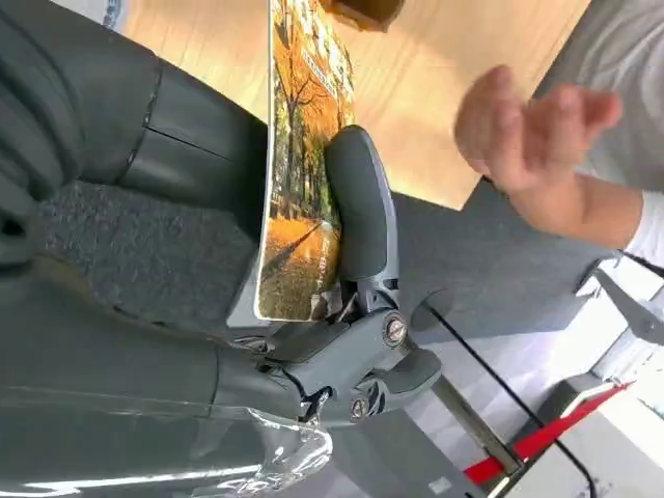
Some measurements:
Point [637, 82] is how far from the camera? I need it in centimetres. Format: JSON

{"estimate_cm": 65.7}

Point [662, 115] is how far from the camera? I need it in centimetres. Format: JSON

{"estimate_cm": 62.8}

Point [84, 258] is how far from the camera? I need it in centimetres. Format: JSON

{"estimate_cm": 115.7}

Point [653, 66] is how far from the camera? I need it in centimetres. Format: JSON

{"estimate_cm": 63.7}

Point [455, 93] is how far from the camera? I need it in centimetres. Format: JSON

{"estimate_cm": 50.4}

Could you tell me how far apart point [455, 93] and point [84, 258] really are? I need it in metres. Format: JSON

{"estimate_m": 1.026}

